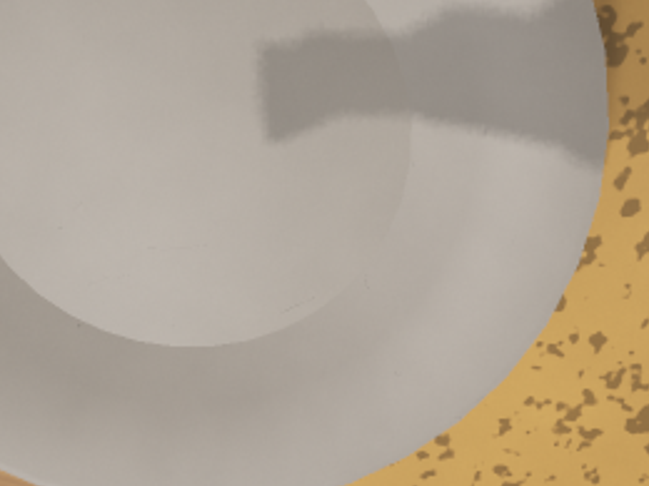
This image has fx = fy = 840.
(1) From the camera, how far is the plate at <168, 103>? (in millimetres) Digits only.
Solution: 228
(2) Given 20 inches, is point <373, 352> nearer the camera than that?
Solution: yes
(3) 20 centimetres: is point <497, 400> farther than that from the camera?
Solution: yes
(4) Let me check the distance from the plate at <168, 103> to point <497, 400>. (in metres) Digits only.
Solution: 0.141
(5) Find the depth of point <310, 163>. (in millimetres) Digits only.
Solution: 236
